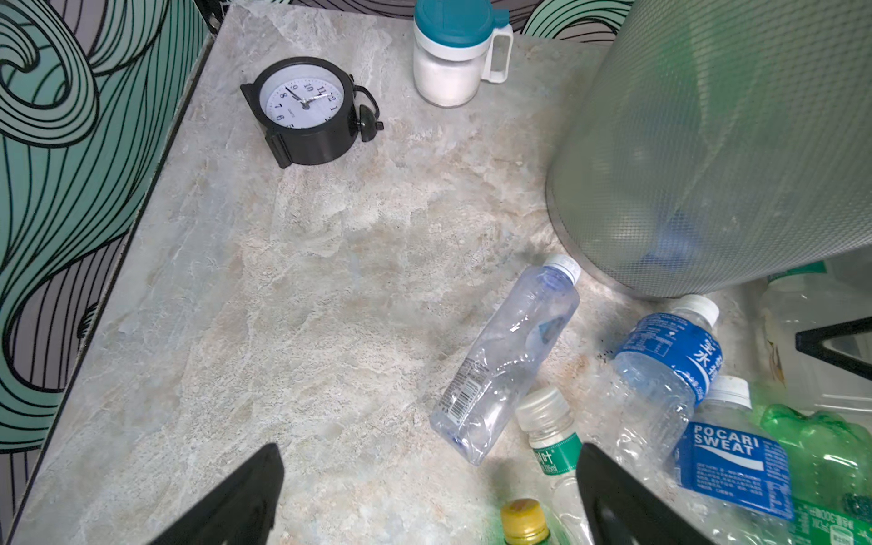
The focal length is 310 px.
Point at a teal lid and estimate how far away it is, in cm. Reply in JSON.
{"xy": [458, 23], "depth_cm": 30.9}
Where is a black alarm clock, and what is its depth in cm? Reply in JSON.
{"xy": [301, 95], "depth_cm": 33.0}
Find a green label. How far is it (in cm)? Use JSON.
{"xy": [558, 457], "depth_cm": 22.2}
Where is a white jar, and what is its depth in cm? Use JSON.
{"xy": [449, 63], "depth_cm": 32.9}
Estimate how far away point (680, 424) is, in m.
0.225
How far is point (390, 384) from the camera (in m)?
0.271
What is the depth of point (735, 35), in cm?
14.7
